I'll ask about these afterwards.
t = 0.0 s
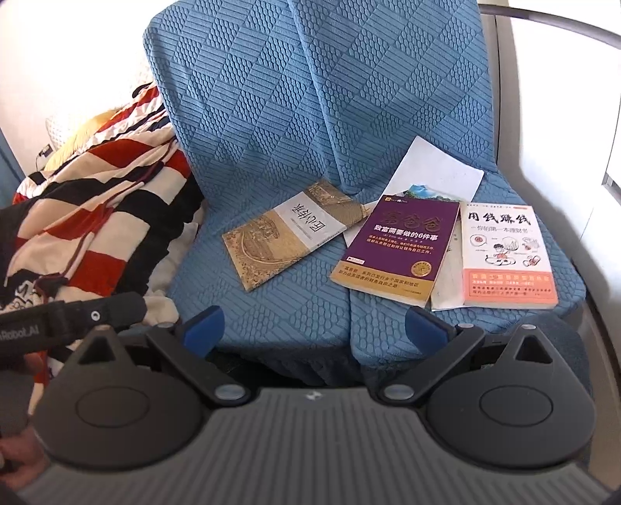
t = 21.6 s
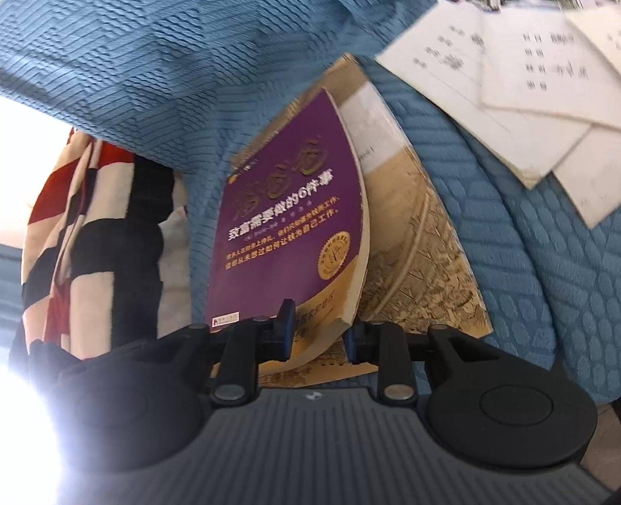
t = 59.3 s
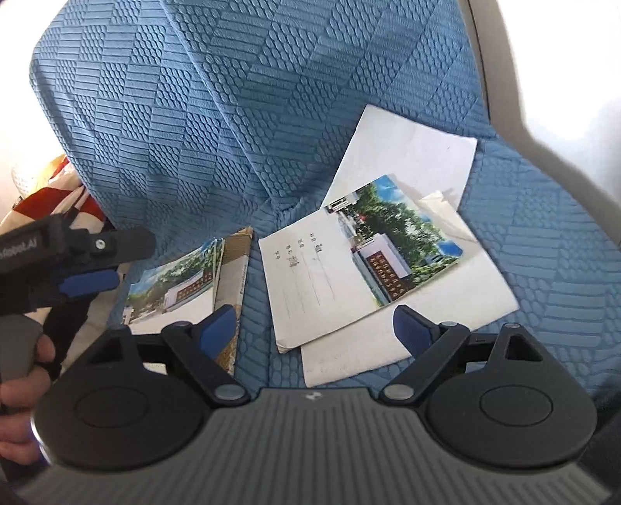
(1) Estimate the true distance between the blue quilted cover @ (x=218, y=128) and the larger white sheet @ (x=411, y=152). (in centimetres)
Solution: Roughly 26.2 centimetres.
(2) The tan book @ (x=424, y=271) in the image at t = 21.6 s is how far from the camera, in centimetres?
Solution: Roughly 15.2 centimetres.
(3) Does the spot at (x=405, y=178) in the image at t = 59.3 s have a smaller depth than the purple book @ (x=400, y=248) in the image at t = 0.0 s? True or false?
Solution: True.
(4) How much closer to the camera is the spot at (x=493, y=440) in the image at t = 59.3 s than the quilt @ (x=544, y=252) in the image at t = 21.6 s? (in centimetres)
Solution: 7.8 centimetres.
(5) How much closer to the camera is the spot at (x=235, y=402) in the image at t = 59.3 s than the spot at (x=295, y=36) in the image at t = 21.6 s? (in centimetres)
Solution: 20.6 centimetres.
